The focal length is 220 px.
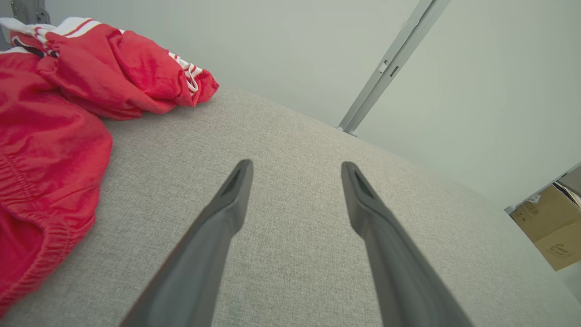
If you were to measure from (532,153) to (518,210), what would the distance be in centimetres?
34.7

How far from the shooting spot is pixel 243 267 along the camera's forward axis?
0.181 m

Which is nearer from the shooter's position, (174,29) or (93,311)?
(93,311)

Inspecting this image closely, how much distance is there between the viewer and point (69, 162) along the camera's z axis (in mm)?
155

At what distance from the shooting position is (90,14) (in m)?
0.477

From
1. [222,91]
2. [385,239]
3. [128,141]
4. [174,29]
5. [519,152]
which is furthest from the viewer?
[519,152]

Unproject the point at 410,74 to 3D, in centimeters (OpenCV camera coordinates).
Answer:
(36.2, -25.1, 65.8)

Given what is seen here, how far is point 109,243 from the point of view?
154 millimetres

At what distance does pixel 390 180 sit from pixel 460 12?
531 mm

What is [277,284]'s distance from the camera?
0.183m

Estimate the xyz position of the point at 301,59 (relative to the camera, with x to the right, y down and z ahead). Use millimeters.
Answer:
(32, -262, 592)

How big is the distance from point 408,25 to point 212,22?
1.628ft

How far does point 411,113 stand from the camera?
0.737 m

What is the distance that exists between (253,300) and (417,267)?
14.7cm

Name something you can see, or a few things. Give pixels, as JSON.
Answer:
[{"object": "cardboard box", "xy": [549, 227]}]

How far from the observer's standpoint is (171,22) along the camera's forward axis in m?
0.499

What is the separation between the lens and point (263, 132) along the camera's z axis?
0.324 m

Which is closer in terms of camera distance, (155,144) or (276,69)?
(155,144)
